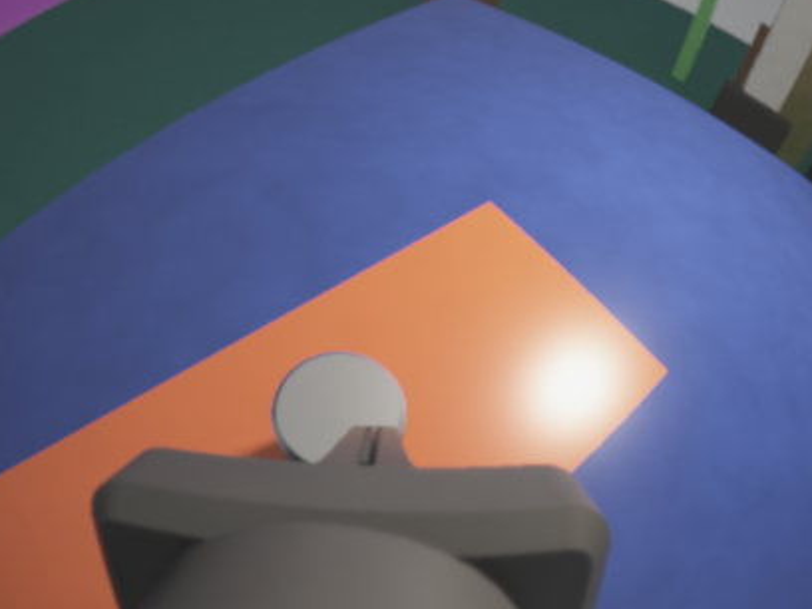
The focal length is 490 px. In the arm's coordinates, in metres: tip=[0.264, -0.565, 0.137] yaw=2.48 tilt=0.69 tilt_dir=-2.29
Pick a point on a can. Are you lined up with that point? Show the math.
Can: at (333, 403)
Where the gripper would land if lowered vertically: (374, 511)
Gap right in the picture ≈ -0.023 m
Gap up in the picture ≈ 0.041 m
Picture right, in the arm's axes = (cos(yaw), sin(yaw)) = (cos(2.48), sin(2.48)) = (-0.789, 0.614)
Picture up, in the arm's axes = (-sin(yaw), cos(yaw)) = (-0.614, -0.789)
Move = gap right × picture right + gap up × picture up = -0.023 × (-0.789, 0.614) + 0.041 × (-0.614, -0.789) = (-0.007, -0.046) m
Goal = tip + move = (0.264, -0.565) + (-0.007, -0.046) = (0.257, -0.611) m
Distance to move = √((-0.007)² + (-0.046)²) = 0.047 m
Lined up (within 0.02 m)? 0.047 ≥ 0.02, so no
